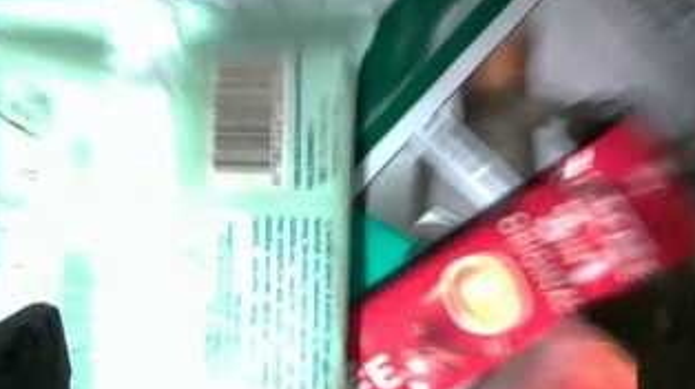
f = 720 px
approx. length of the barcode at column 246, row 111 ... 1 inch
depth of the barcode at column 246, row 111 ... 6 inches
